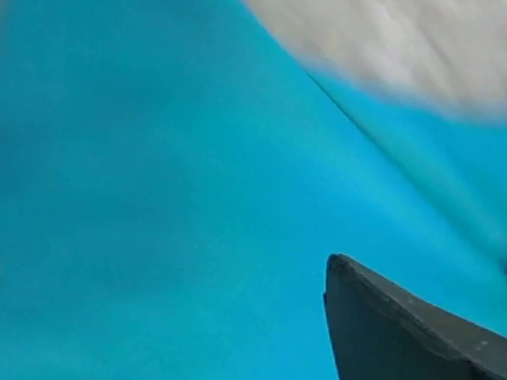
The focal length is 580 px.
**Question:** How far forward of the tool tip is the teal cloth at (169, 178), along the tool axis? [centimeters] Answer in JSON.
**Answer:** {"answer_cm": 8.7}

